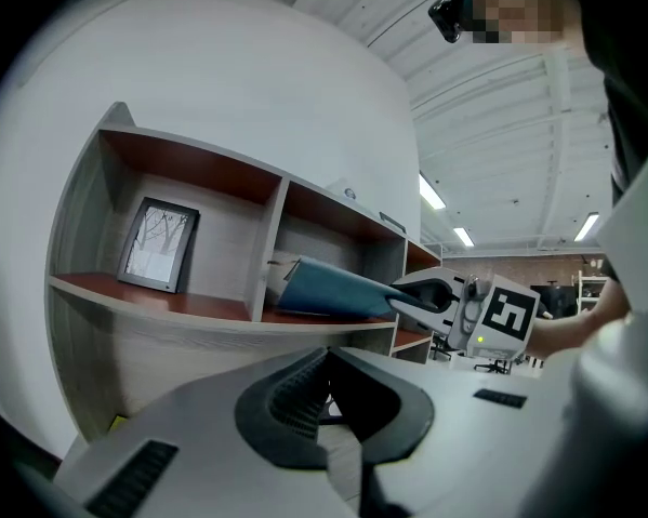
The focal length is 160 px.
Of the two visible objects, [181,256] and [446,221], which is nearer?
[181,256]

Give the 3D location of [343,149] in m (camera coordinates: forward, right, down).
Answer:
(0.455, 0.060, -0.341)

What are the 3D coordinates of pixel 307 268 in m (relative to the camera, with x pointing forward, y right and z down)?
(0.193, -0.019, 0.012)

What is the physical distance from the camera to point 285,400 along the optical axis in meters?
0.061

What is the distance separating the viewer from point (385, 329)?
364 millimetres

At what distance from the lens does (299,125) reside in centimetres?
37.7

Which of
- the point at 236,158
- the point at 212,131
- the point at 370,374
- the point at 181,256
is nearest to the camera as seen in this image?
the point at 370,374

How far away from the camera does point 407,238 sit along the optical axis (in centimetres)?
37.8

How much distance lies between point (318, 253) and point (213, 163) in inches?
11.10

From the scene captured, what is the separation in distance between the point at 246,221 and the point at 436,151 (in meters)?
2.383

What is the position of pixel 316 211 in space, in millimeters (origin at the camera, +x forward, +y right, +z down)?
(323, -15, -96)

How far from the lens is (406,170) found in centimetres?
65.5

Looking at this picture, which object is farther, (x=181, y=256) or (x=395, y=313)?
(x=395, y=313)

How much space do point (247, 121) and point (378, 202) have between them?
449 millimetres

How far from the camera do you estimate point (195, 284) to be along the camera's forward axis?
0.843 ft

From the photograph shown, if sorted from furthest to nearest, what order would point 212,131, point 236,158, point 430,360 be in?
point 430,360 → point 212,131 → point 236,158

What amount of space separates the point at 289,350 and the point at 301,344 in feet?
0.105

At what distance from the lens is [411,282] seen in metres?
0.226

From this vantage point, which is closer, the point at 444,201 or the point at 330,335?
the point at 330,335

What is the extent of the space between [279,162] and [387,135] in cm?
56.2

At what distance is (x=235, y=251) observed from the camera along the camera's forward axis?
11.74 inches

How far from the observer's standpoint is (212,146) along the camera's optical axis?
6.57 inches

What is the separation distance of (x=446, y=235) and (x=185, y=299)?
15.780ft
